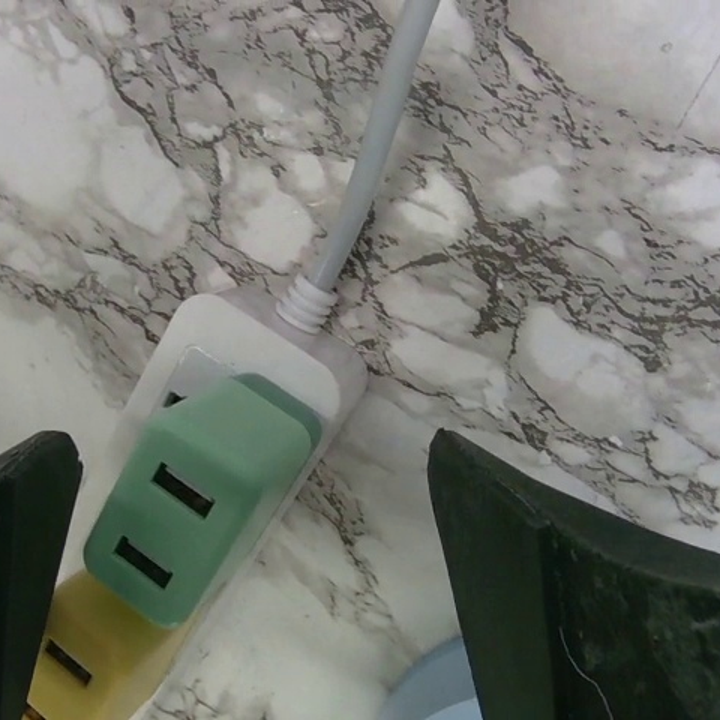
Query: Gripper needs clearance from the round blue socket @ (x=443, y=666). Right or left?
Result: Left.
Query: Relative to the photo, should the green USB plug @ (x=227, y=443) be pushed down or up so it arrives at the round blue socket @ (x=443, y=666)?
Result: Down.
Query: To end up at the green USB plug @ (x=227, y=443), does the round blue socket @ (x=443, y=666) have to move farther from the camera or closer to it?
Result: Closer.
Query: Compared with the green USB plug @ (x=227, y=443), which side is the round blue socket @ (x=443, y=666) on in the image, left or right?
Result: Right.
